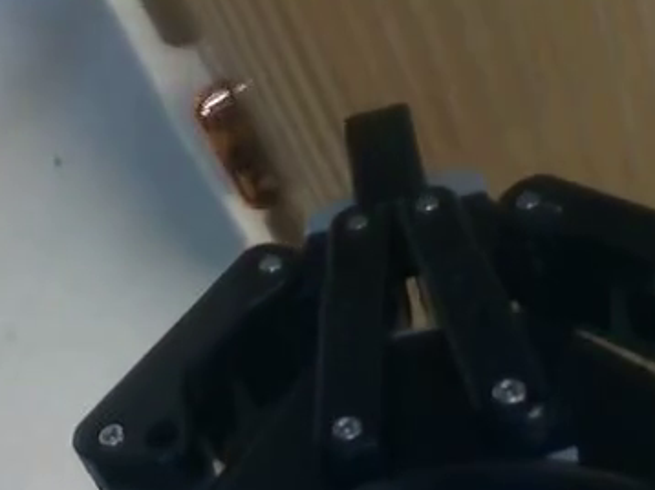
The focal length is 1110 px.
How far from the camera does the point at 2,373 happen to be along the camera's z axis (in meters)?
0.51

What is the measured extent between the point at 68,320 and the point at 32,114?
0.10 m

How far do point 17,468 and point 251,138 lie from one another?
28.7cm

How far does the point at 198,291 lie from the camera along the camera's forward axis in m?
0.53

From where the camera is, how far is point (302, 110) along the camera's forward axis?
0.30m

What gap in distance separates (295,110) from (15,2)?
0.18m

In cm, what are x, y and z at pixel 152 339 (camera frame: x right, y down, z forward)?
(-8.4, 4.5, 53.1)

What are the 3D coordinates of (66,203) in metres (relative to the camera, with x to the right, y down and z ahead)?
(-0.114, -0.018, 0.481)

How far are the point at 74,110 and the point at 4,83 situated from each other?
0.03 meters

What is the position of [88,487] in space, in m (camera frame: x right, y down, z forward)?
(-0.122, 0.124, 0.558)

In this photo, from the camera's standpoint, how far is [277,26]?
281 millimetres

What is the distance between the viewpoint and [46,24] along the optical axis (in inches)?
17.36

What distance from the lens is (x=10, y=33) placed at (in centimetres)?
43.7

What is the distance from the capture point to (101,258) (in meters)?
0.50

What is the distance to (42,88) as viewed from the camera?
17.81 inches

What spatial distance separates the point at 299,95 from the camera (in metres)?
0.29

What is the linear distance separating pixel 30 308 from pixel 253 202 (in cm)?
19.8

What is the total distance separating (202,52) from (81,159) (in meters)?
0.17
